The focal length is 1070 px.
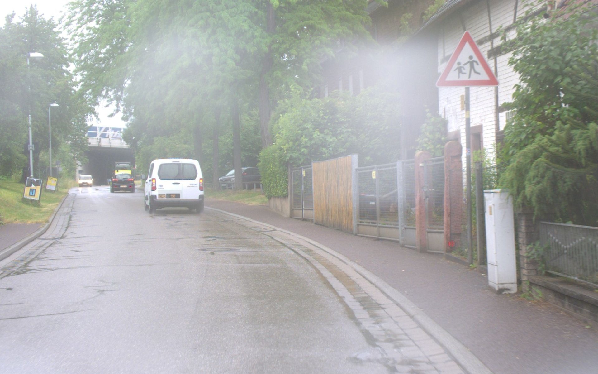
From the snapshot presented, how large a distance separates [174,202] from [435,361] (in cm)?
2641

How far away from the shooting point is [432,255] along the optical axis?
662 inches

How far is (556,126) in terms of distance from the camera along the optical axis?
38.1 feet

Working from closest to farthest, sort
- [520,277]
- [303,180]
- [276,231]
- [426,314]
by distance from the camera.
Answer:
1. [426,314]
2. [520,277]
3. [276,231]
4. [303,180]

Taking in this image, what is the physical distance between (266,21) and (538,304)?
118 ft

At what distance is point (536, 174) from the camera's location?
10.6 metres

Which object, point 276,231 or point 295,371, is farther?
point 276,231

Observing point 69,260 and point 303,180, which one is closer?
point 69,260

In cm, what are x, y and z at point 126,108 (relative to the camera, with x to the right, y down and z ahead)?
(-1136, -491, 7102)

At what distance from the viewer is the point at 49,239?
23.2m

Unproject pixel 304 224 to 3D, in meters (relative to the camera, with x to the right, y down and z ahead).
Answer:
(0.19, 1.02, 26.44)

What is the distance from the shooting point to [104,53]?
64.0 meters

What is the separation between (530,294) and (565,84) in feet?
7.54

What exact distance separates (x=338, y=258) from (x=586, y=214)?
6293mm

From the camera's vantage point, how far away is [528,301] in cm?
1076

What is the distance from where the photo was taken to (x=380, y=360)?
27.2 feet

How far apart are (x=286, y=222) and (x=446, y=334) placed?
18308 mm

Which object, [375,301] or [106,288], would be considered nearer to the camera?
[375,301]

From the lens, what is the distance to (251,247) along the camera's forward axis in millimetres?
19209

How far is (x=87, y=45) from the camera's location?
217 feet

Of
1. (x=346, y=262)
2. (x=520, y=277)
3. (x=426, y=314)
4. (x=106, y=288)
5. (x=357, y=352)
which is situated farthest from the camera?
(x=346, y=262)

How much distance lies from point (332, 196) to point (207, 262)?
31.1 ft

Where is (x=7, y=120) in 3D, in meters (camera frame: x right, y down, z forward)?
(-9.70, -2.07, 35.69)
